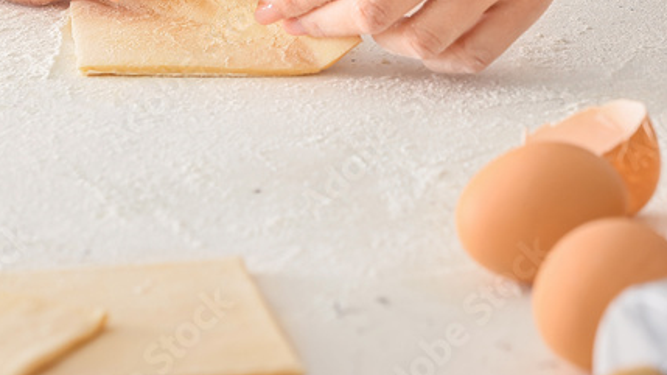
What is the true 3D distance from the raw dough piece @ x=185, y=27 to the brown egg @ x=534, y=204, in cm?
~20.7 centimetres.

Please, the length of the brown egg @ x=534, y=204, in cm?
~5.5 centimetres.

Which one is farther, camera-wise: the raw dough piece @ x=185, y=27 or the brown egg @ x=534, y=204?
The raw dough piece.

